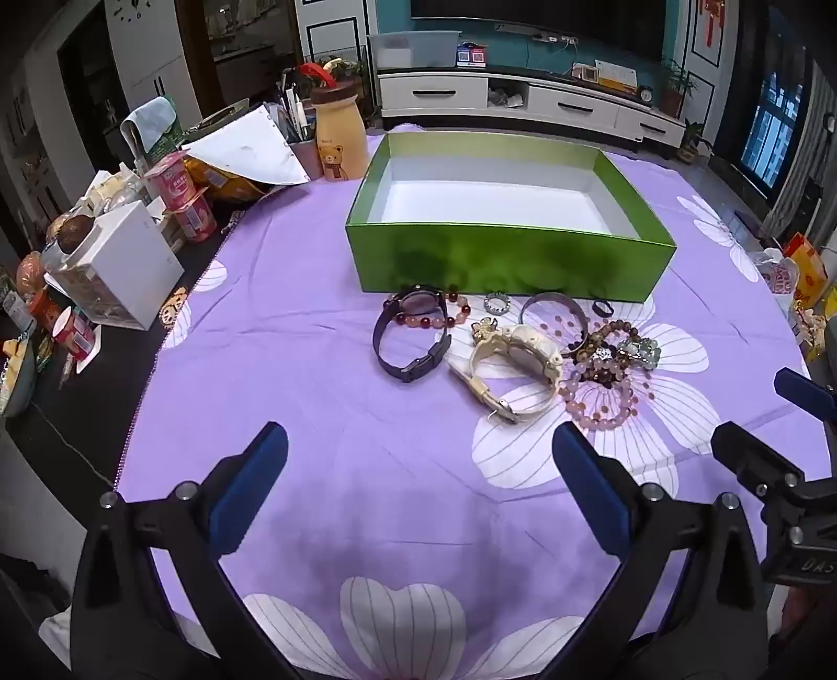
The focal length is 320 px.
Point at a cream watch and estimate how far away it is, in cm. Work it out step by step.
Position in the image: (521, 343)
Endpoints: (492, 410), (528, 325)
Apparent size = √((528 - 492)² + (410 - 325)²) = 92 px
Physical size ≈ 6.0 cm
Distance = focal length · physical size / apparent size = 320 · 6.0 / 92 = 20.9 cm
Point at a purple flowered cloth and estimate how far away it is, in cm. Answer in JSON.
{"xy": [419, 536], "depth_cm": 16.5}
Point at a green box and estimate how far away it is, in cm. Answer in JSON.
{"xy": [454, 180], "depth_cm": 38.5}
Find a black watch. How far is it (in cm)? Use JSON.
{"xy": [417, 301], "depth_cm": 24.9}
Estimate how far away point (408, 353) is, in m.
0.241
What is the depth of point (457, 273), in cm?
25.4
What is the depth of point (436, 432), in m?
0.205
